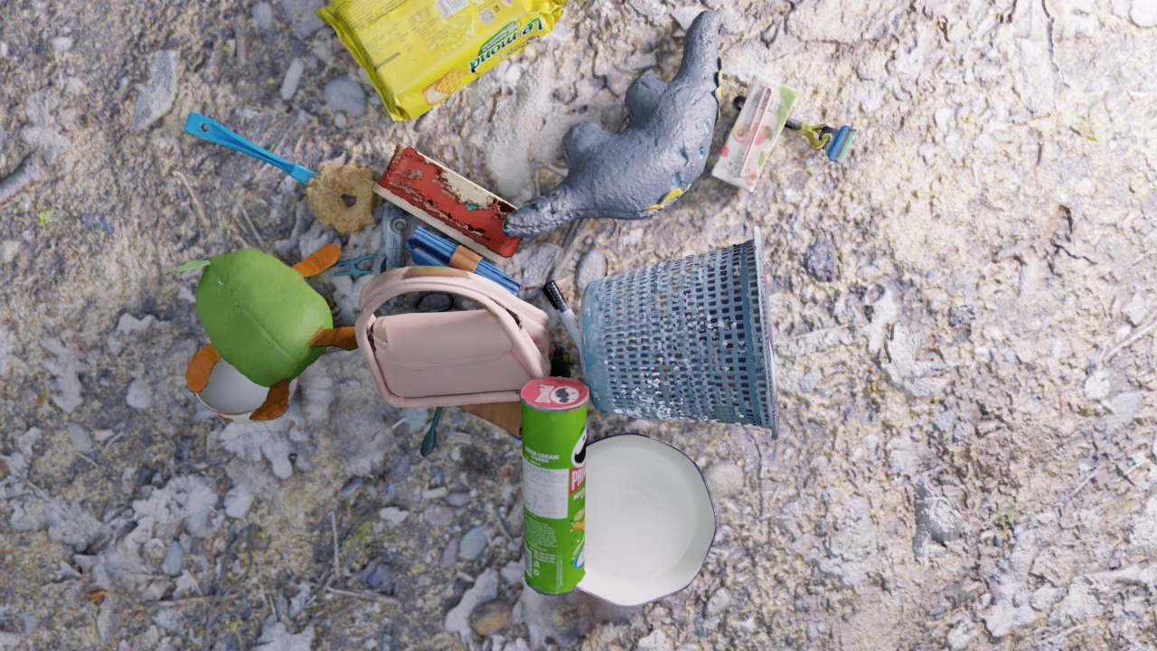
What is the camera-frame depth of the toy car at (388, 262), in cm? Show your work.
Edges: (392, 203), (388, 314)
Physical span across the view ≈ 12.8 cm
Span in the image = √((392 - 388)² + (314 - 203)²) = 111 px
Focal length ≈ 830 px
Depth = focal length × physical span / span in the image = 830 × 12.8 / 111 = 95.7 cm
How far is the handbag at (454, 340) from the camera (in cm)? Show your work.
Edges: (355, 336), (550, 336)
Physical span across the view ≈ 20.0 cm
Span in the image = 550 - 355 = 195 px
Depth = focal length × physical span / span in the image = 830 × 20.0 / 195 = 85.1 cm
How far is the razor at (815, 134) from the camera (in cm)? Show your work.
Edges: (732, 105), (853, 139)
Physical span across the view ≈ 14.5 cm
Span in the image = √((853 - 732)² + (139 - 105)²) = 126 px
Depth = focal length × physical span / span in the image = 830 × 14.5 / 126 = 95.5 cm
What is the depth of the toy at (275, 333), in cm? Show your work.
Edges: (337, 246), (205, 405)
Physical span across the view ≈ 23.0 cm
Span in the image = √((337 - 205)² + (405 - 246)²) = 207 px
Depth = focal length × physical span / span in the image = 830 × 23.0 / 207 = 92.2 cm
